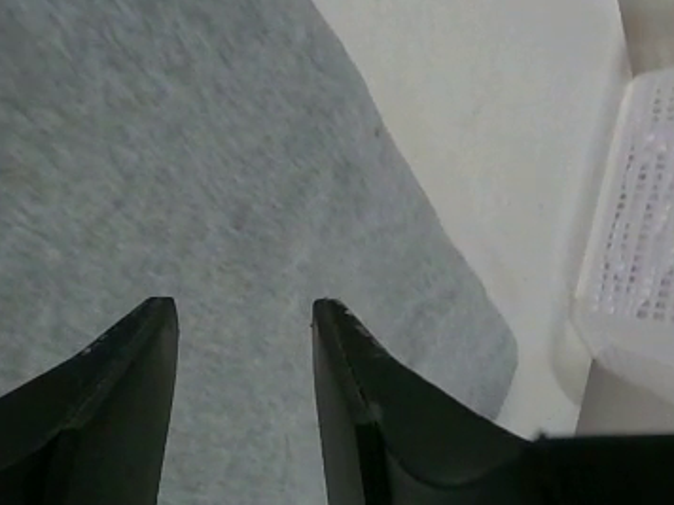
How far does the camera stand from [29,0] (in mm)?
173

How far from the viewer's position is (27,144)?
180 millimetres

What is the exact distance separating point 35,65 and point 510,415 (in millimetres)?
507

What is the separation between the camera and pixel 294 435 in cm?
31.7

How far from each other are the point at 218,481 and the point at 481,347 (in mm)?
276

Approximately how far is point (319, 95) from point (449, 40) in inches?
5.07

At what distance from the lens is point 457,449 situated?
7.5 cm

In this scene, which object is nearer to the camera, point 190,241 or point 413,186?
point 190,241

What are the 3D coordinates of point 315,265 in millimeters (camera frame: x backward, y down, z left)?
(-309, 5, 10)

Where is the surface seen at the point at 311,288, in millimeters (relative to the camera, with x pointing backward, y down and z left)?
(-310, 15, 11)

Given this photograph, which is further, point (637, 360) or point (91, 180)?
point (637, 360)

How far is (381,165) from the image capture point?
0.345m

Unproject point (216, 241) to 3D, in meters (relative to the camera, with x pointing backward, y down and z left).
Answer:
(-0.251, -0.004, 0.041)

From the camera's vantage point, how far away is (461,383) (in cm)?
48.9

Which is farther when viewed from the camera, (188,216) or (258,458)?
(258,458)

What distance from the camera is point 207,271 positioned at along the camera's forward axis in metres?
0.249

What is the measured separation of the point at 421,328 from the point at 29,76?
283 mm

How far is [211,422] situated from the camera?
0.871 feet

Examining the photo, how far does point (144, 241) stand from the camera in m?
0.222

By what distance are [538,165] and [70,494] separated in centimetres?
52.7

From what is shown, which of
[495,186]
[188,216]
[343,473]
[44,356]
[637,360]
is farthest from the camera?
[637,360]

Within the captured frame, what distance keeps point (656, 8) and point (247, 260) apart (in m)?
0.626

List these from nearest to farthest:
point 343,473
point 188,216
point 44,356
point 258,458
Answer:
1. point 343,473
2. point 44,356
3. point 188,216
4. point 258,458
